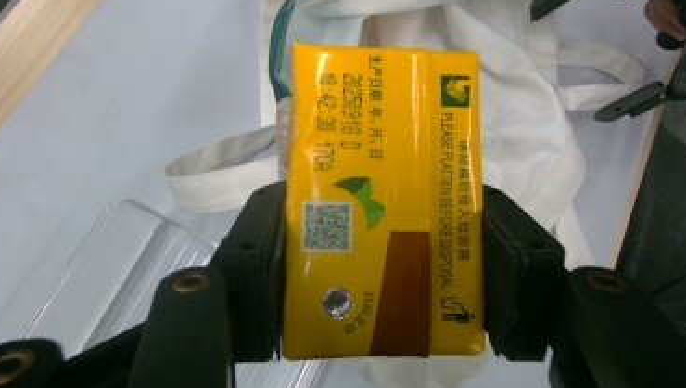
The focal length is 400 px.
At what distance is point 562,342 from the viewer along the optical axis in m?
0.073

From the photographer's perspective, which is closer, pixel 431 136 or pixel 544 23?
pixel 431 136

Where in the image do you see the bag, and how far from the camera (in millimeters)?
[508, 123], 297 millimeters

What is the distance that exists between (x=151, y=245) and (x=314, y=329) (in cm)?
27.1

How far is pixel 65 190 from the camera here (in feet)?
1.036

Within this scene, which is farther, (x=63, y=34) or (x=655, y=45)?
(x=655, y=45)

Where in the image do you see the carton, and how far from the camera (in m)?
[379, 206], 0.084 m

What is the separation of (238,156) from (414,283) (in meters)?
0.265

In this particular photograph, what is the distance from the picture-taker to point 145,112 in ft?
1.102

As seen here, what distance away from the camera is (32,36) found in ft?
1.125

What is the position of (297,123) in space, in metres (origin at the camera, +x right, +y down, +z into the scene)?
(-0.010, -0.015, 0.084)

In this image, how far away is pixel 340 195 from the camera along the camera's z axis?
8.4 centimetres

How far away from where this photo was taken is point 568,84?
1.289ft

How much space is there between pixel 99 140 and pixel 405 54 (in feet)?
1.060

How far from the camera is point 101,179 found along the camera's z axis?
0.321 m

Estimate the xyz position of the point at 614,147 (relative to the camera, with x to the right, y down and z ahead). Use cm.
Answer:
(25.7, -4.4, 38.3)

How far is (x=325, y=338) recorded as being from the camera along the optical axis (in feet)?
0.268

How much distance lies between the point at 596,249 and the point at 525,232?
344 mm

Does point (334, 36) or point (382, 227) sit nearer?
point (382, 227)
